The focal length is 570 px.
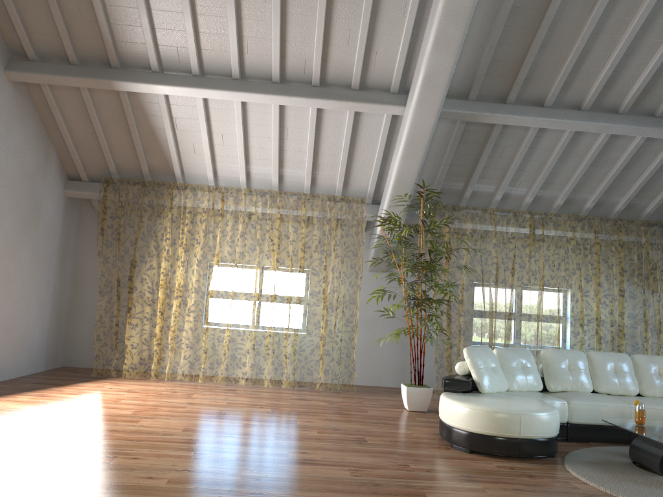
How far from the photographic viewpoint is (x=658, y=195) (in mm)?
7645

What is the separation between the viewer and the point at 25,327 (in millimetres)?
6844

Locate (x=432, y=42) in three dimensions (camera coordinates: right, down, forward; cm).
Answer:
(89, -183, 508)

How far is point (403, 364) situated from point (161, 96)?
489cm

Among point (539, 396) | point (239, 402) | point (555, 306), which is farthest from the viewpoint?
point (555, 306)

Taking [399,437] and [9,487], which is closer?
[9,487]

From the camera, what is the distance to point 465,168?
7.34 m

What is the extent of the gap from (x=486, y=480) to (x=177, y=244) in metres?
13.7

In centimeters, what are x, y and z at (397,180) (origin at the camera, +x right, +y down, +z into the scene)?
(77, -80, 669)

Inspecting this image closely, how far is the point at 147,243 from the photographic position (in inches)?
643

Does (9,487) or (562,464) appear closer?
(9,487)

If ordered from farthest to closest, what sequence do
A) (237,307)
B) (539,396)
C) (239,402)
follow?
(237,307)
(239,402)
(539,396)

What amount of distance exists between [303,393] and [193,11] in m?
4.47

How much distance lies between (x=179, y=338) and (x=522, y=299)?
29.3 ft

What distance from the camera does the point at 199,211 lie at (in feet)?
52.7

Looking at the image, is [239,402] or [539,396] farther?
[239,402]

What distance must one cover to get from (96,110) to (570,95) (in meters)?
5.36

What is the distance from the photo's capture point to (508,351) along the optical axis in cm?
564

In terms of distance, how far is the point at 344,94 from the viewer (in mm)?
6170

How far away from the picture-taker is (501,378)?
17.4 feet

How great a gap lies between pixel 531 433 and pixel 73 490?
3.14 meters

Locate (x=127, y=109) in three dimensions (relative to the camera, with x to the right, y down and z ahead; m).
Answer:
(-2.34, -1.59, 6.59)

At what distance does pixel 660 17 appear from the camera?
214 inches
